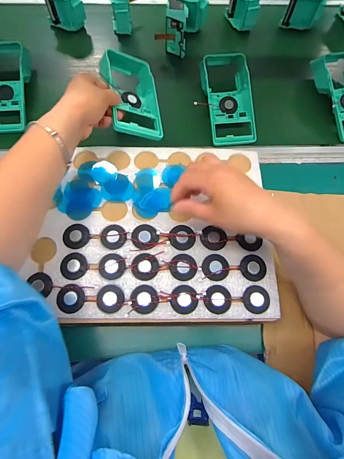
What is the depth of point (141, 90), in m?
0.45
